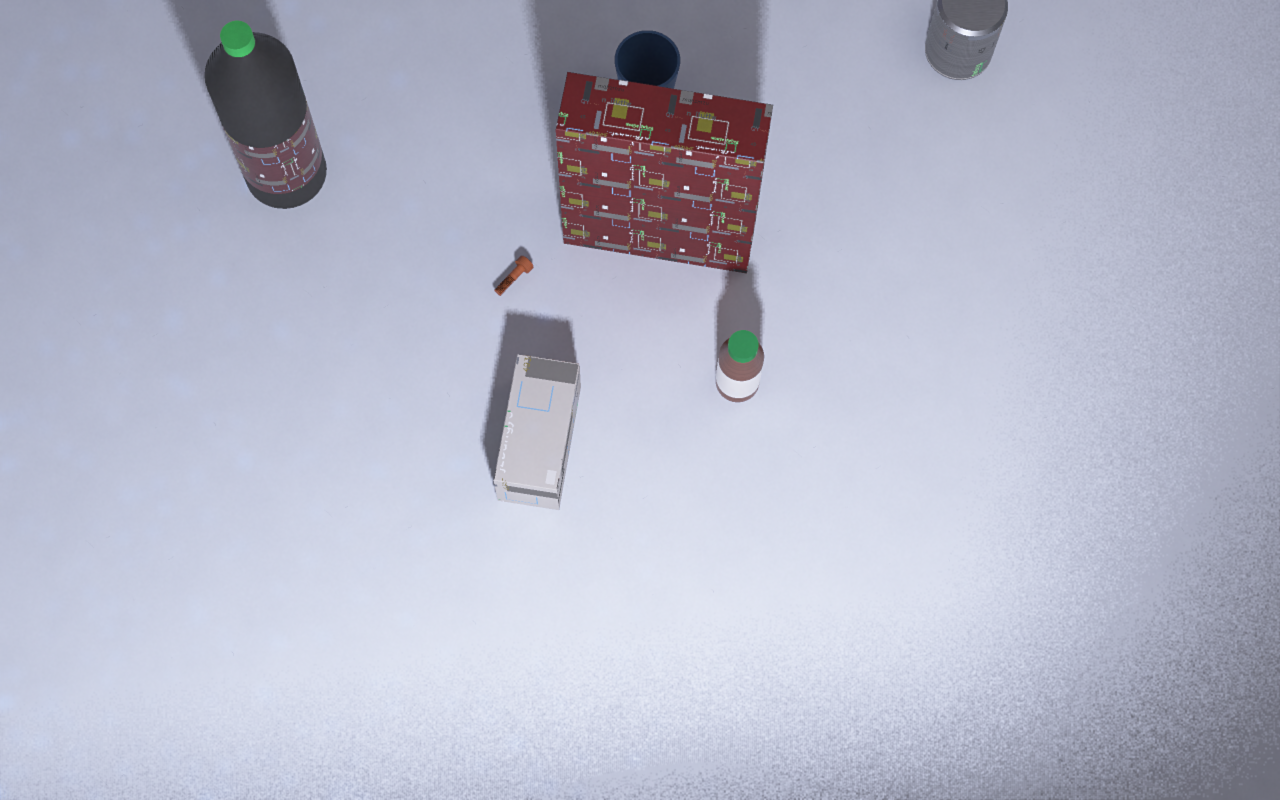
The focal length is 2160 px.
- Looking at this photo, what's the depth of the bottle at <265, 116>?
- 2.09 m.
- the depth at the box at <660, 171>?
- 2.07 m.
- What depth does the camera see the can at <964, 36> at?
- 2.25 m.
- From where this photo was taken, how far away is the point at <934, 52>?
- 2.32 m.
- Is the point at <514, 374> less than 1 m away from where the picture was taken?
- No.
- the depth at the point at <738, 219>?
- 2.14 m.
